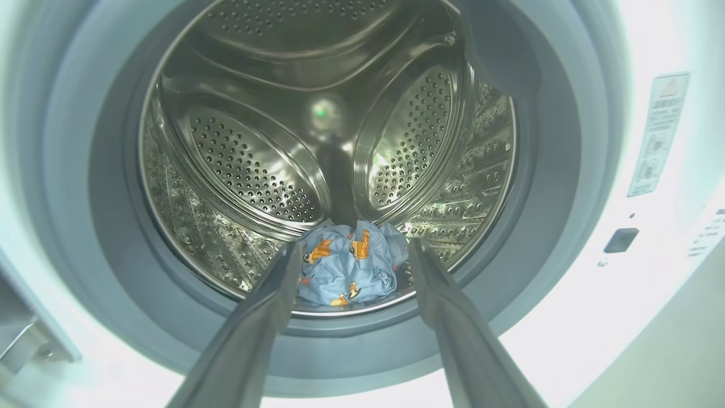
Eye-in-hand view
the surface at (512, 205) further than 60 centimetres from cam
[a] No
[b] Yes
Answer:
a
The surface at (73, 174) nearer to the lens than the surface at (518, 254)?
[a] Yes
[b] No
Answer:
a
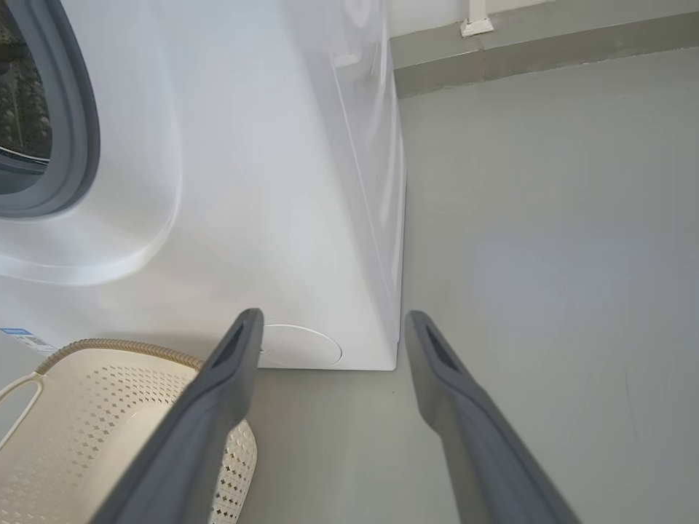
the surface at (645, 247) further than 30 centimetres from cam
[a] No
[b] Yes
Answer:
b
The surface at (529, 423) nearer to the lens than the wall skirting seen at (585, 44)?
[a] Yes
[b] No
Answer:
a
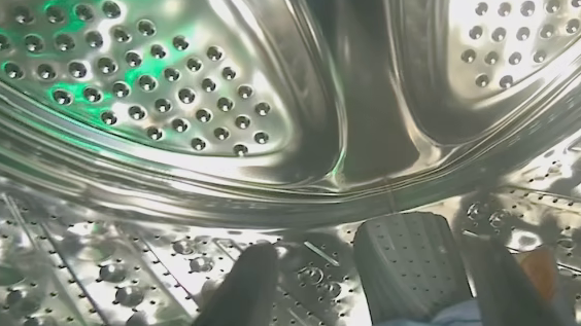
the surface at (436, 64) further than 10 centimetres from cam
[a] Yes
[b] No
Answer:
a
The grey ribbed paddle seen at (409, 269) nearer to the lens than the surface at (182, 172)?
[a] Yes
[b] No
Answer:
a
